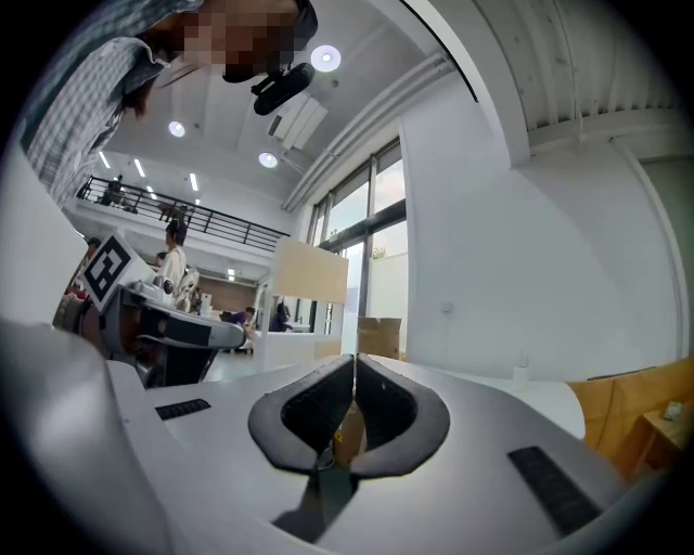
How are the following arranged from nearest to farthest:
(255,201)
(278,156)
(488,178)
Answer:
(488,178), (278,156), (255,201)

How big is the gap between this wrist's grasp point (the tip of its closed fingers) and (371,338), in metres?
1.362

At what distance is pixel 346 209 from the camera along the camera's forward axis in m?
3.458

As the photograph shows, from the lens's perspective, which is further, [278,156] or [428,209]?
[278,156]

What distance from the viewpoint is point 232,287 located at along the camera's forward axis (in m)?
5.145

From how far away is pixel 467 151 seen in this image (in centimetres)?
121.6

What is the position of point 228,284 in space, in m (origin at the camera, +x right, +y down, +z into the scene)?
(-4.535, 0.307, 5.039)

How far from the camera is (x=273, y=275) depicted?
5.105ft

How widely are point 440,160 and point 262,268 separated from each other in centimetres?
550.8

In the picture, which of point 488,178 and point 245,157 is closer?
point 488,178

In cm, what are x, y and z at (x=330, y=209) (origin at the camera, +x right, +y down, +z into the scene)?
(-63.3, -174.6, 410.1)

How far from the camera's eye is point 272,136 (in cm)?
267.5

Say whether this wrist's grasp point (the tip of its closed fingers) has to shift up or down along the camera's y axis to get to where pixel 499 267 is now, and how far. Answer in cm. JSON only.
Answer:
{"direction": "up", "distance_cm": 11.7}

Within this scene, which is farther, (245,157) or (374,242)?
(245,157)

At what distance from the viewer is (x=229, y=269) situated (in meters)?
4.947

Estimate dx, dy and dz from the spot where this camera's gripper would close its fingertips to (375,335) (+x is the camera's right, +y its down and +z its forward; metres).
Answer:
(0.190, 0.454, 1.235)

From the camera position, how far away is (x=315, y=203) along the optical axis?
484.6 centimetres

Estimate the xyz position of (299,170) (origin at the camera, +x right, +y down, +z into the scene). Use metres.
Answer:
(-1.569, -3.039, 4.114)

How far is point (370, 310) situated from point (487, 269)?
1599 millimetres

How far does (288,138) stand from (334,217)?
7.763 feet

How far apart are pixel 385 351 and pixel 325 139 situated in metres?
4.625

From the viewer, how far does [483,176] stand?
3.601 feet

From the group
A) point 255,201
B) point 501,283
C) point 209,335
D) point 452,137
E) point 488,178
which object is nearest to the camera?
point 209,335

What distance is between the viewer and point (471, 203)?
3.860 ft

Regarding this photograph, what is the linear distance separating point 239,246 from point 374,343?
189.70 inches

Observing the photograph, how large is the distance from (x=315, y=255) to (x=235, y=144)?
4.979 meters

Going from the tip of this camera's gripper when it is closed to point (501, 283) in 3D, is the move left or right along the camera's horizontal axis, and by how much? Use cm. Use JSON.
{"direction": "right", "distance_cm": 104.6}
